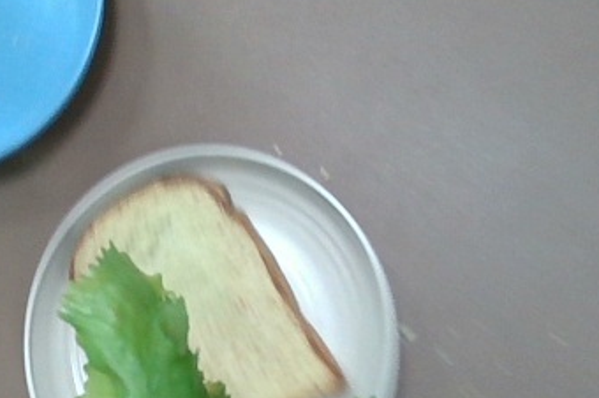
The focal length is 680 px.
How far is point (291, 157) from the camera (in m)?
0.372
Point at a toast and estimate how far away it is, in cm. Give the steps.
Position in the image: (180, 229)
Endpoints: (115, 203), (337, 391)
Apparent size = sqrt((337 - 115)^2 + (391 - 203)^2) = 291 px
Actual size ≈ 15.2 cm
Distance from the camera = focal length * actual size / apparent size = 680 * 15.2 / 291 = 35.5 cm
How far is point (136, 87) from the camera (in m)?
0.409
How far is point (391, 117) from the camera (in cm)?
35.8
